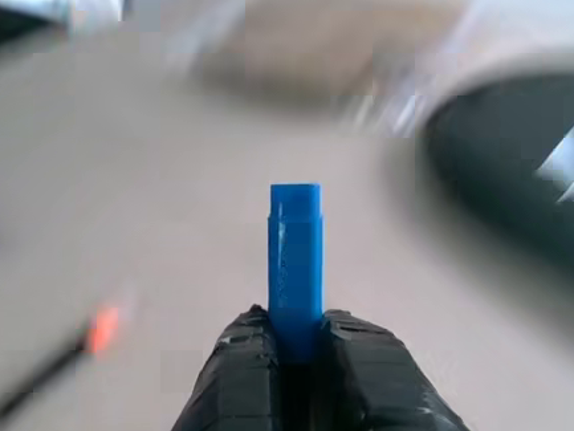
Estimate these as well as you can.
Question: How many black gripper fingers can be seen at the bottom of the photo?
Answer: Two fingers

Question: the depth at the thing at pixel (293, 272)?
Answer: 0.091 m

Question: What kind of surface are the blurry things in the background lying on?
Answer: They are lying on a plain, pale flat surface.

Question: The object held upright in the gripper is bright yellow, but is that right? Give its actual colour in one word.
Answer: Blue

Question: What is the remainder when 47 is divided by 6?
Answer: The remainder is 5

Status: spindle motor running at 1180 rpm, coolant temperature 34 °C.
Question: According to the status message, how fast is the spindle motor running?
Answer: 1180 rpm

